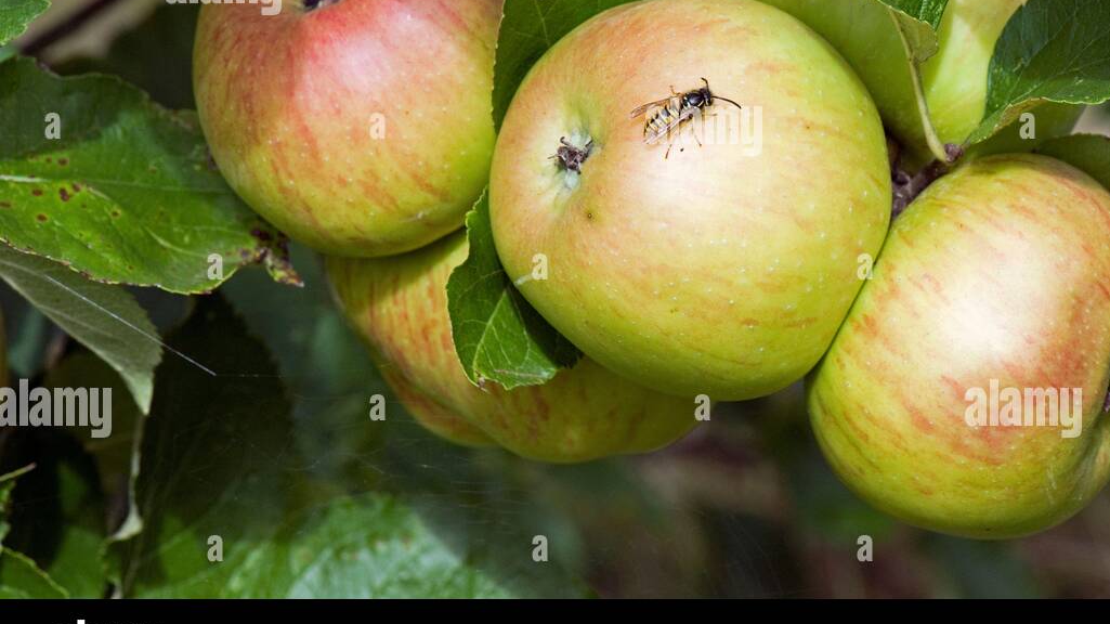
[INFO] width across the red-blushed apple @ <691, 194>: 70mm.
[INFO] estimated 3D distance, the apple cluster @ <688, 202> to the wasp @ <677, 114>: 15mm.
